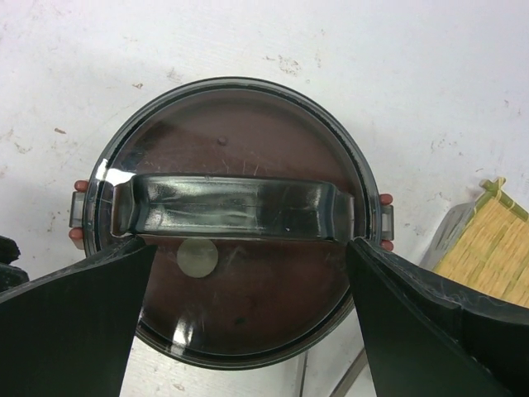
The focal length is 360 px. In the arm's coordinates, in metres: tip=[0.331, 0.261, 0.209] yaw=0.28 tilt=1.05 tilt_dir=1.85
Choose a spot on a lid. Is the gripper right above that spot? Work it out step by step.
Lid: pixel (289, 206)
Going straight down, the gripper lands at: (247, 242)
Error right in the image ~ 0.016 m
Error up in the image ~ 0.013 m
Image right, in the arm's axes = (cos(yaw), sin(yaw)) = (cos(0.28), sin(0.28)) = (0.961, 0.276)
Image up, in the arm's axes = (-sin(yaw), cos(yaw)) = (-0.276, 0.961)
Move = error right * image right + error up * image up = 0.016 * (0.961, 0.276) + 0.013 * (-0.276, 0.961) = (0.012, 0.017) m
Goal = tip + move = (0.331, 0.261) + (0.012, 0.017) = (0.343, 0.278) m
Length of the move = sqrt(0.012**2 + 0.017**2) = 0.021 m
Lined up (within 0.02 m)? 0.021 >= 0.02, so no
